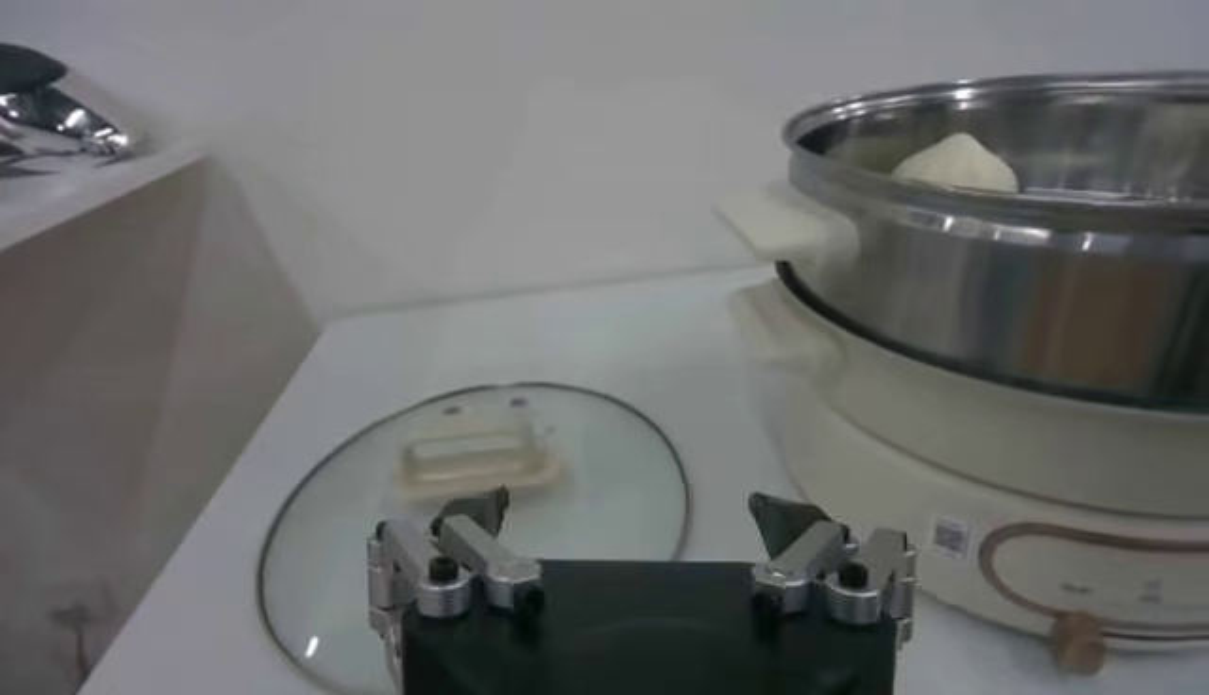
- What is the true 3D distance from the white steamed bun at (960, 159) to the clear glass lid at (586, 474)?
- About 31.3 cm.
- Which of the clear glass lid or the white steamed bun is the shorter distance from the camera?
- The white steamed bun.
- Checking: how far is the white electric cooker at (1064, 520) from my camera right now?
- About 26.1 cm.
